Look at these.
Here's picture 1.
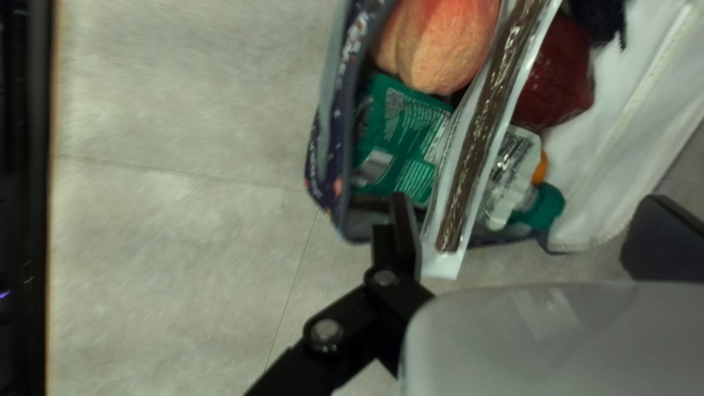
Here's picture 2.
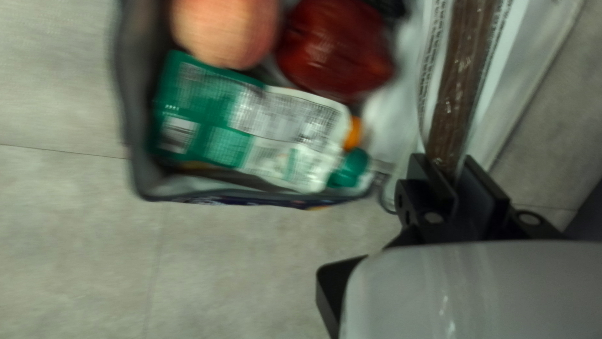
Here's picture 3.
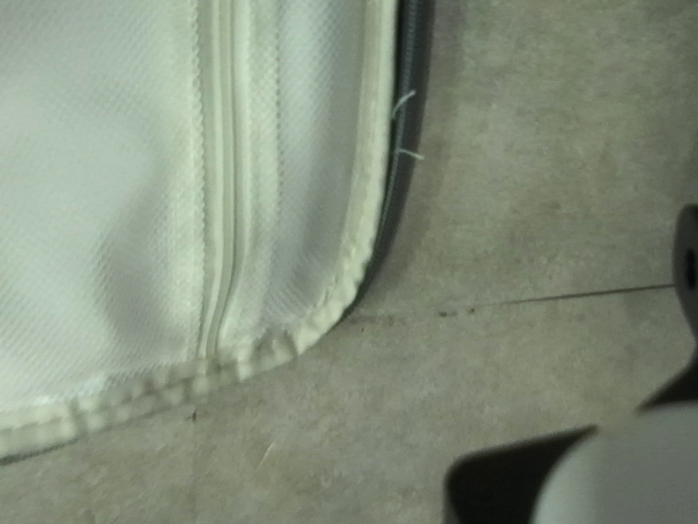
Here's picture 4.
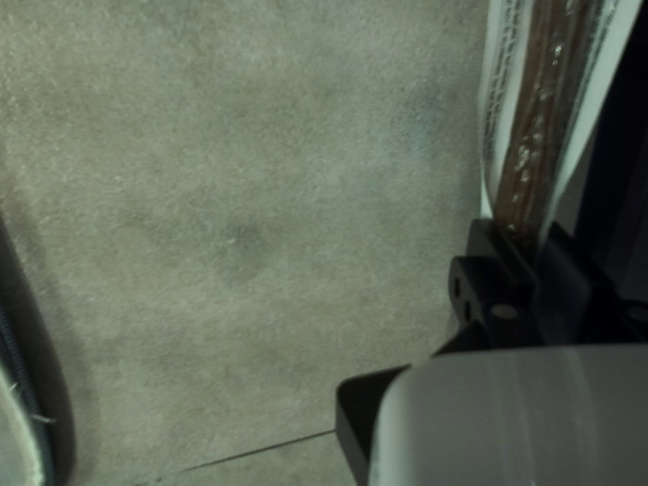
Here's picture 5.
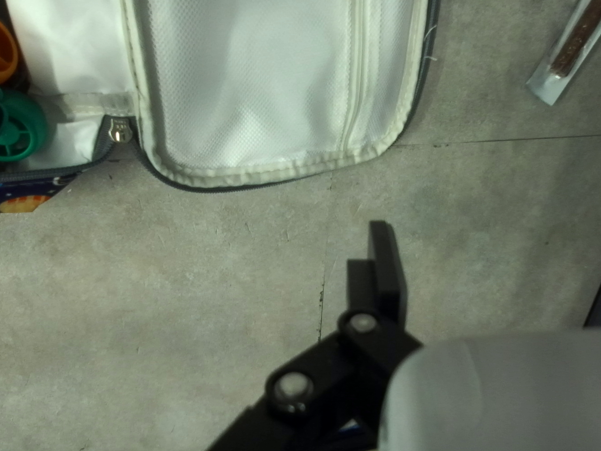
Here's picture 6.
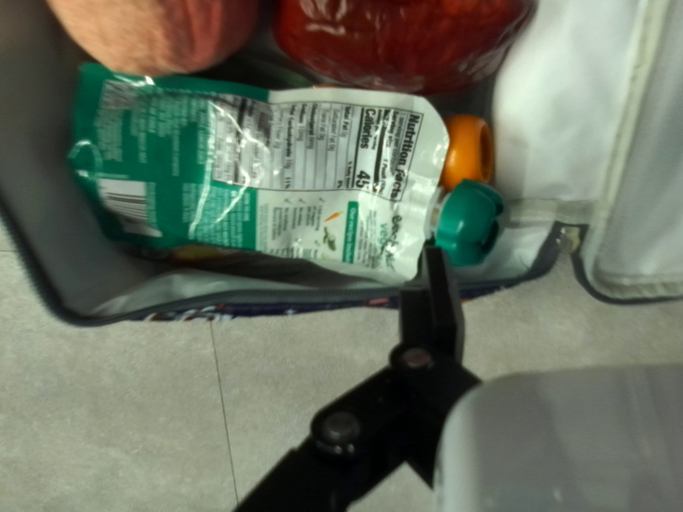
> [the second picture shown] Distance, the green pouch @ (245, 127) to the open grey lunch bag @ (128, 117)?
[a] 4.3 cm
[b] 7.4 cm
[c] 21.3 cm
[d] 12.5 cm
b
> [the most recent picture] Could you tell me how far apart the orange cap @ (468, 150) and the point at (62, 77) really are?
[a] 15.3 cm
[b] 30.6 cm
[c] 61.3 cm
a
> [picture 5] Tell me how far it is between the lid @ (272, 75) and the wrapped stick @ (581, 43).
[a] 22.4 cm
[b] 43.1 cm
a
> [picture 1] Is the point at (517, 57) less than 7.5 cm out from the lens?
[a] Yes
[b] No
b
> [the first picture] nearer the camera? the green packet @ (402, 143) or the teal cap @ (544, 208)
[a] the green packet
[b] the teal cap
a
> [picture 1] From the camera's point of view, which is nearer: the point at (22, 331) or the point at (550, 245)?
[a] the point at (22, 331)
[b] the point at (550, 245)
a
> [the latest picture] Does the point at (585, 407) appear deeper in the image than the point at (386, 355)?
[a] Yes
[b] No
b
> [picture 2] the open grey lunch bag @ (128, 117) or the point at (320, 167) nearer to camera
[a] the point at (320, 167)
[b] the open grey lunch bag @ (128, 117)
b
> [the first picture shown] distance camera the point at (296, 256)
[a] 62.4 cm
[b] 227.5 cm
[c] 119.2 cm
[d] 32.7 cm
d
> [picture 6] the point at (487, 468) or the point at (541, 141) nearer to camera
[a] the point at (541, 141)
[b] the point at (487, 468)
b
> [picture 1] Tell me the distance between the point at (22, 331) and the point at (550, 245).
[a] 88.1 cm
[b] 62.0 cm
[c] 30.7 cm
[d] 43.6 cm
d
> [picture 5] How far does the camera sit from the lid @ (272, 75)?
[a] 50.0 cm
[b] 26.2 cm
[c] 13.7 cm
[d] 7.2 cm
b
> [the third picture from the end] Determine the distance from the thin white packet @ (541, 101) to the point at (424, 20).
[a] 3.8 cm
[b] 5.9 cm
b
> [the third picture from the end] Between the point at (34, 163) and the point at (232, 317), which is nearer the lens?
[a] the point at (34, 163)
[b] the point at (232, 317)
a
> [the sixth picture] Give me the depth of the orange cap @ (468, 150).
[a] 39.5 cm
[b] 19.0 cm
b
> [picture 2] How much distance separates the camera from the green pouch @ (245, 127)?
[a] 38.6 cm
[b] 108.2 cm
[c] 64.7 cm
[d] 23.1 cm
d
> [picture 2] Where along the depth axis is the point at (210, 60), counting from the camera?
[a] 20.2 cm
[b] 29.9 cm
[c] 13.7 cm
a
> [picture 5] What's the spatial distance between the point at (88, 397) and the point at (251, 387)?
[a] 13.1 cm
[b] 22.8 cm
a
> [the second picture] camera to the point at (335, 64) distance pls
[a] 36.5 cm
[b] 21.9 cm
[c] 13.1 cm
b
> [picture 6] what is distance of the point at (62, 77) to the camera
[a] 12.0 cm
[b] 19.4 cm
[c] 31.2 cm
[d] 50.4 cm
b
